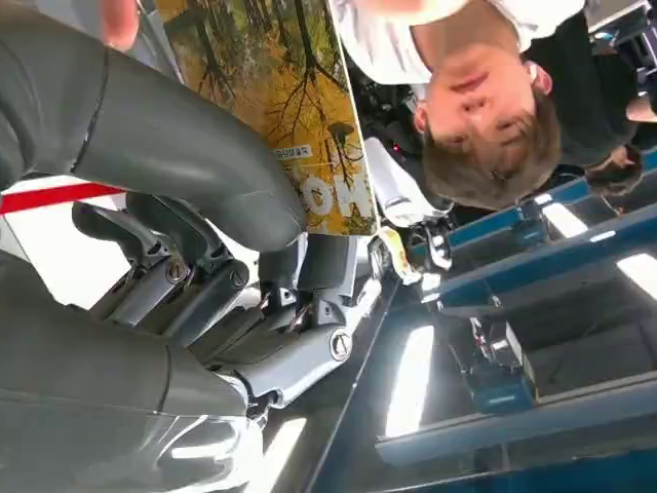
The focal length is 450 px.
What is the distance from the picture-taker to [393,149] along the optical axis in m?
1.938

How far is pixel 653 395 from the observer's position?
6.785ft

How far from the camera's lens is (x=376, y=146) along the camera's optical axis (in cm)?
195.3

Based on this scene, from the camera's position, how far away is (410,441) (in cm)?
245.1

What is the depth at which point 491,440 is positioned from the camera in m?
2.317

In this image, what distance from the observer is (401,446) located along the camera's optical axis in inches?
97.51

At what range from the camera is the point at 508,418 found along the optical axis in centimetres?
227.4

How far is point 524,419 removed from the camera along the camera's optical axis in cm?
224.8

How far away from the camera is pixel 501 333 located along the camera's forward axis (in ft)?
6.782

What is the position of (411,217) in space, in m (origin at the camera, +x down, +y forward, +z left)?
(-0.129, 1.980, -0.362)
